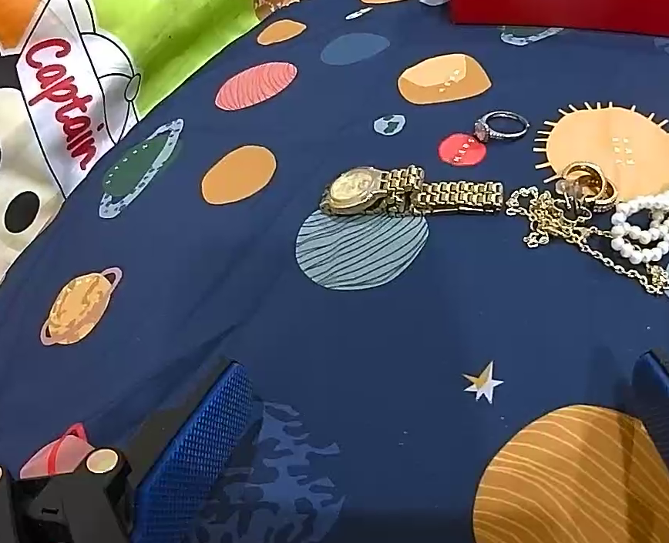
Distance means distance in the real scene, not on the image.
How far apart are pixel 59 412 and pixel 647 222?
22.0cm

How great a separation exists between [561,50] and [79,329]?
0.269 meters

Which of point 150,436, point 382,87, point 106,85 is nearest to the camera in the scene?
point 150,436

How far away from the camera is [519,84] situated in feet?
0.662

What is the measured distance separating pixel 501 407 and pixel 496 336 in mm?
22

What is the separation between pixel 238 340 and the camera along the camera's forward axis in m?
0.150

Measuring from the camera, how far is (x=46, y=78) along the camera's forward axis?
0.224 meters

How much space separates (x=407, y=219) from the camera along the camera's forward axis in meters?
0.165

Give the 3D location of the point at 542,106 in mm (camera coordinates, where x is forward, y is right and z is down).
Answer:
(187, 91, -74)

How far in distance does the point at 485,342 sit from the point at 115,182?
197 millimetres

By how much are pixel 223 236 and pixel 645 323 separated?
0.151m

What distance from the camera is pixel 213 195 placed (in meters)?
0.198

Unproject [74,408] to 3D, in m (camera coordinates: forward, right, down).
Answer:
(0.147, -0.095, 0.050)

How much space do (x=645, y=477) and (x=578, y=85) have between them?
0.179 meters

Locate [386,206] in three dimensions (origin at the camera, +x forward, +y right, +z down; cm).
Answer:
(16.7, 1.8, -2.3)

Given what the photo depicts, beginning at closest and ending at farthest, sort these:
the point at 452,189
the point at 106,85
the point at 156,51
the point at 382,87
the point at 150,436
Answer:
the point at 150,436, the point at 452,189, the point at 382,87, the point at 106,85, the point at 156,51

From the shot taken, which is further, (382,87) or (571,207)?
(382,87)

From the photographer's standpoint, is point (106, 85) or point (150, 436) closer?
point (150, 436)

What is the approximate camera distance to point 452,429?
0.117 meters

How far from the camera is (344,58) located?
9.88 inches

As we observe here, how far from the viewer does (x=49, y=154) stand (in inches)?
9.22

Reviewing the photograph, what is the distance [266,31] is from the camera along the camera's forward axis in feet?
1.016
